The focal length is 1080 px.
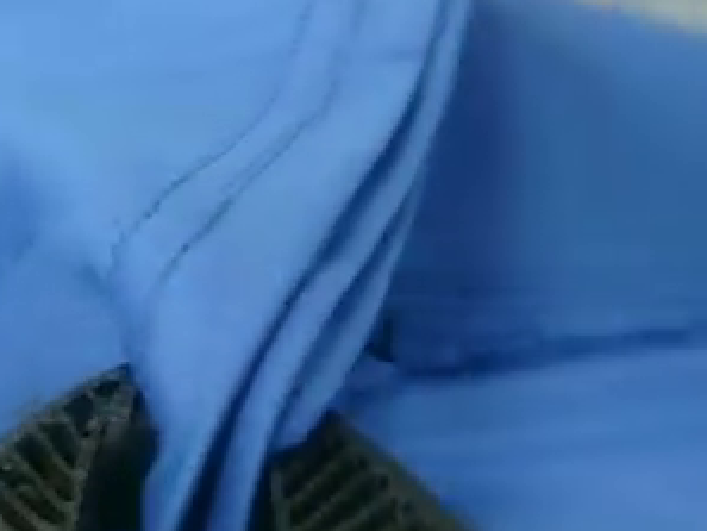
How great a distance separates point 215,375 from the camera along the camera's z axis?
0.12 meters

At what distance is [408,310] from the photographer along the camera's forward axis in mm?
200

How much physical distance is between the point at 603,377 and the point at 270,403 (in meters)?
0.10

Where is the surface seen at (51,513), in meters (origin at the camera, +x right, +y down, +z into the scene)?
(-0.029, 0.024, 0.103)

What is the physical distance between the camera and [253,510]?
4.80 inches

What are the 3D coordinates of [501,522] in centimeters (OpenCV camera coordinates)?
(2.6, 4.6, 19.7)

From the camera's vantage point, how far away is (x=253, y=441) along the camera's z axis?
0.12m

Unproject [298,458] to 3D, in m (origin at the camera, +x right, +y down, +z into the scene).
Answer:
(-0.006, 0.021, 0.120)

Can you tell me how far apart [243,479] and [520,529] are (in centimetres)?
9.0

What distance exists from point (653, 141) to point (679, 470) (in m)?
0.06

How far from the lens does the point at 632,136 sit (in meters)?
0.20

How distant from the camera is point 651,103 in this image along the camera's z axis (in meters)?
0.20

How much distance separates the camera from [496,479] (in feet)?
0.65

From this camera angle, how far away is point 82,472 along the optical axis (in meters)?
0.11

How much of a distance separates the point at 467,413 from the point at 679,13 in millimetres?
84

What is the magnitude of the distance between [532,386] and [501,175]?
0.04 meters

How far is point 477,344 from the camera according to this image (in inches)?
7.96

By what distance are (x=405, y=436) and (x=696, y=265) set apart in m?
0.06
